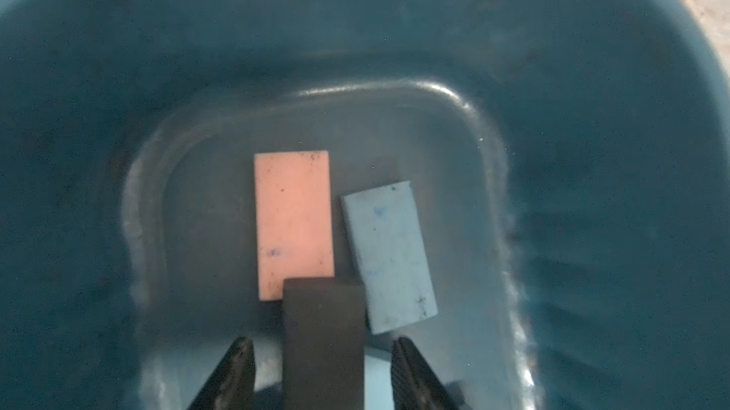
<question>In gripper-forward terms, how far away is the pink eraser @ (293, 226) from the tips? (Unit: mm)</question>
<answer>Along the tool axis, the pink eraser @ (293, 226) sits beyond the tool tip by 27 mm.</answer>
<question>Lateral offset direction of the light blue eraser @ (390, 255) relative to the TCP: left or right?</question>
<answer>Relative to my fingers, the light blue eraser @ (390, 255) is on my right.</answer>
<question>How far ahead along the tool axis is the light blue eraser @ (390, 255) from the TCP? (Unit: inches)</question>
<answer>Measured along the approach axis, the fingertips are short of the light blue eraser @ (390, 255) by 1.0 in.</answer>
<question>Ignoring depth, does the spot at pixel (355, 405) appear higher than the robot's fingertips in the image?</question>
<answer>No.</answer>
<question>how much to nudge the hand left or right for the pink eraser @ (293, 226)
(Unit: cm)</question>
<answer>Measured left/right from the fingertips, the pink eraser @ (293, 226) sits 1.0 cm to the left.</answer>
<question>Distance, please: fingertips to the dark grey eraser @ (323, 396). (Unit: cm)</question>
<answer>The straight-line distance between the gripper tips and the dark grey eraser @ (323, 396) is 1.6 cm.</answer>
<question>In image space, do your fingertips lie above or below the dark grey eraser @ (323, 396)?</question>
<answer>The fingertips appear above the dark grey eraser @ (323, 396) in the image.</answer>
